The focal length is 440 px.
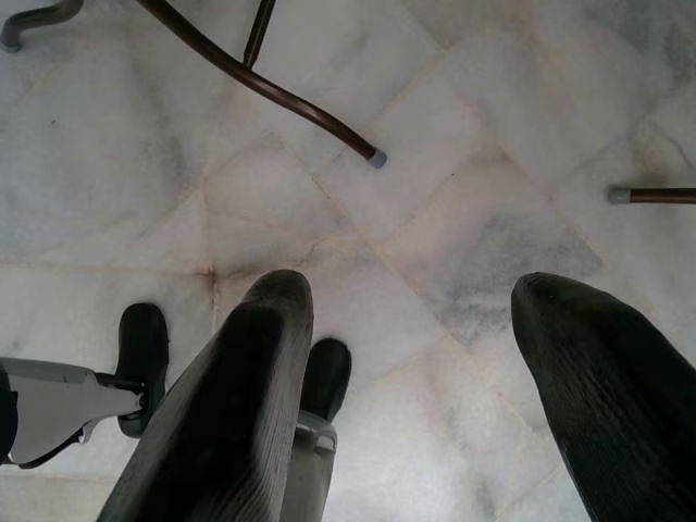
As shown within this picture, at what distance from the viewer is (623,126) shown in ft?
2.267

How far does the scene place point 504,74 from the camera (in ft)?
2.295

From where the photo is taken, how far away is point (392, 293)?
67.0 cm

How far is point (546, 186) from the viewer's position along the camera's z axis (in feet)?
2.239

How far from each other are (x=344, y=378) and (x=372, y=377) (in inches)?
1.74

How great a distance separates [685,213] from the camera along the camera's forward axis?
678mm

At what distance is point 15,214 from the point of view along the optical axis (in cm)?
70.3

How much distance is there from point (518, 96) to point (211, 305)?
0.587m

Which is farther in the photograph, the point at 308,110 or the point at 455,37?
the point at 455,37

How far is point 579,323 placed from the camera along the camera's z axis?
72mm

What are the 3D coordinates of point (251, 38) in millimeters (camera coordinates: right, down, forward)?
(-129, -288, 570)

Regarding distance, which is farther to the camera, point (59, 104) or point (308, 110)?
point (59, 104)

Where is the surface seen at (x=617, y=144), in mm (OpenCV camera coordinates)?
(423, -181, 689)

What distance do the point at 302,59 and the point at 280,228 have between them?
11.04 inches

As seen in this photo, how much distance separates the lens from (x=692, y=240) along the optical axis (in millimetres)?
674

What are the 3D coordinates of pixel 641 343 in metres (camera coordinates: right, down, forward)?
(0.043, 0.012, 0.064)

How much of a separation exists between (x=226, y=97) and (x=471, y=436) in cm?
65.2

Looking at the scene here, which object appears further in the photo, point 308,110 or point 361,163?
point 361,163

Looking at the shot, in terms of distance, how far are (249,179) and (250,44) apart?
20.2 cm

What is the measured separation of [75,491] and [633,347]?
820 millimetres

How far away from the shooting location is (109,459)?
65.9cm
